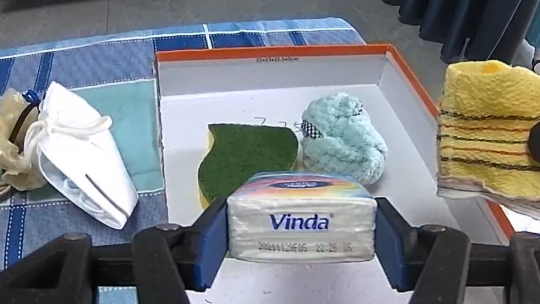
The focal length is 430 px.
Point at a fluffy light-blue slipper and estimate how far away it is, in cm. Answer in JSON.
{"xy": [345, 134], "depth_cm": 27.5}
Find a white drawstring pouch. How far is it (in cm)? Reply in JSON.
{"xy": [83, 152], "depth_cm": 23.1}
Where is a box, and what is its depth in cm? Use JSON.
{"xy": [211, 59], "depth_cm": 32.7}
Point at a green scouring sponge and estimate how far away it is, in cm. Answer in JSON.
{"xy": [245, 152], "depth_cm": 27.3}
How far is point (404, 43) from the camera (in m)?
1.12
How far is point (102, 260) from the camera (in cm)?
8.7
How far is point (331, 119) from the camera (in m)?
0.28
